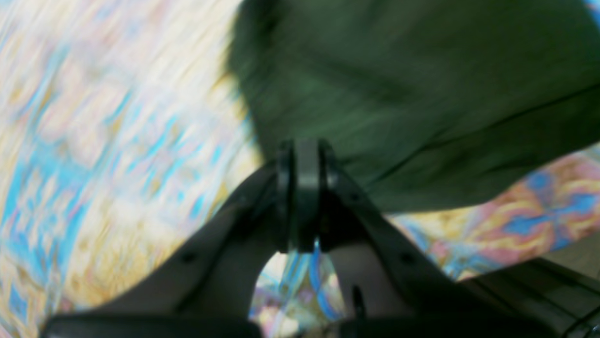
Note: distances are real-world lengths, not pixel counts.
(1) What's the length of the vector from the point at [477, 99] to the point at [200, 29]? Answer in a sentence.
Solution: I get 0.211 metres.
(2) How far apart are the point at [318, 113] and the point at [185, 33] in real space, point to point? Tell me briefly.
Solution: About 0.124 metres apart.
(3) Let me check the distance from the point at [275, 332] to the point at [101, 222]. Tell me briefly.
Solution: About 0.166 metres.
(4) Camera distance of the point at [533, 13]? Answer in a sentence.
Solution: The depth is 0.163 metres.
(5) Depth to the point at [185, 33], please. Answer in a sentence.
Solution: That's 0.212 metres.
(6) Which is closest to the camera between the point at [101, 222] and the point at [477, 99]? Tell me briefly.
Solution: The point at [477, 99], it seems.
(7) Give me the depth of the point at [275, 332]. Tell me briefly.
Solution: Approximately 0.194 metres.
